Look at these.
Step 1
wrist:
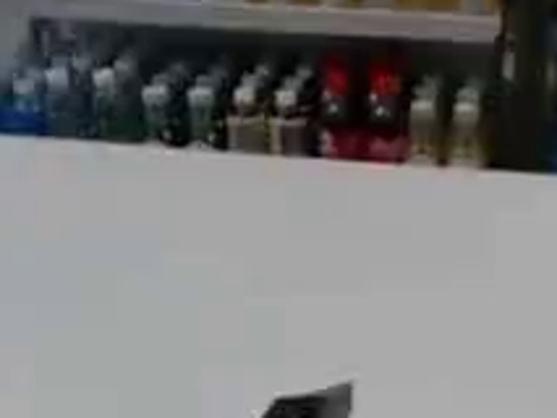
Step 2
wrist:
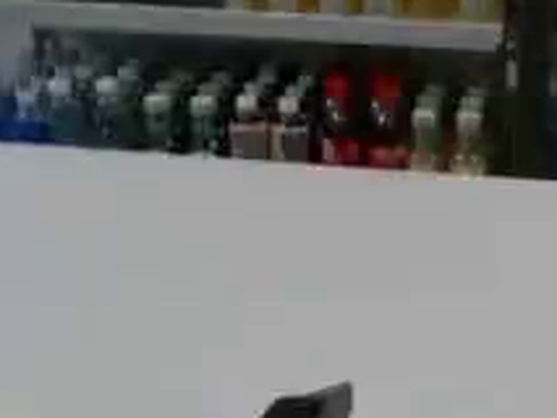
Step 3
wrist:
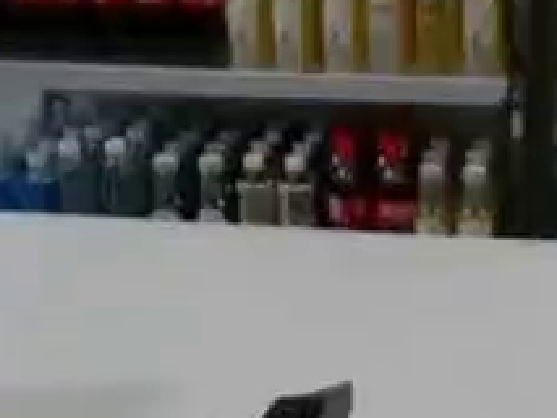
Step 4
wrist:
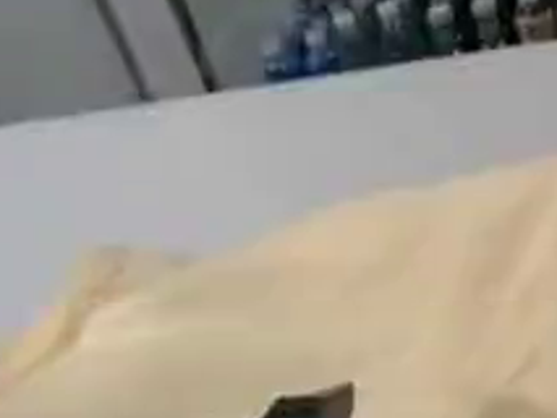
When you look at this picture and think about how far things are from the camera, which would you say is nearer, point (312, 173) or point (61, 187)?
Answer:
Point (312, 173)
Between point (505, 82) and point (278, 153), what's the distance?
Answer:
14.1 cm
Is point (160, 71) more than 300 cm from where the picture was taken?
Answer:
No
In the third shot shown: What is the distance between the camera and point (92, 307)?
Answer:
54.4 cm
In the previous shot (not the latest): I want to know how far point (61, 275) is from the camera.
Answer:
58.6 cm
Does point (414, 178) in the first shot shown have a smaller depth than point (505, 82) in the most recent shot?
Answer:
No
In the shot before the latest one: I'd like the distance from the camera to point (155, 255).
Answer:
60.6 cm
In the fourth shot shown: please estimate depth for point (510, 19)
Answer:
130.2 cm
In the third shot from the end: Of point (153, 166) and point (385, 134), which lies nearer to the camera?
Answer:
Point (153, 166)
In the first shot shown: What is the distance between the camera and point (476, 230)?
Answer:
51.3 cm
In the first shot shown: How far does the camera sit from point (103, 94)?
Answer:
147.6 cm
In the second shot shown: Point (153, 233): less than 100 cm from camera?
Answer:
Yes
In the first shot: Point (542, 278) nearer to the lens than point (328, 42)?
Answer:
Yes
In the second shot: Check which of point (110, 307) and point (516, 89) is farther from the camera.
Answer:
Point (516, 89)
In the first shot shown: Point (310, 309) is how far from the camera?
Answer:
44.6 cm
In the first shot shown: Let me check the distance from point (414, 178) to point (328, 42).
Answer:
101.2 cm
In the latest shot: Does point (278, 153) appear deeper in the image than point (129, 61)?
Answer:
No
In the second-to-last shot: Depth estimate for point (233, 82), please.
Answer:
136.5 cm
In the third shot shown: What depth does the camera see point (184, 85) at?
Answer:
139.3 cm
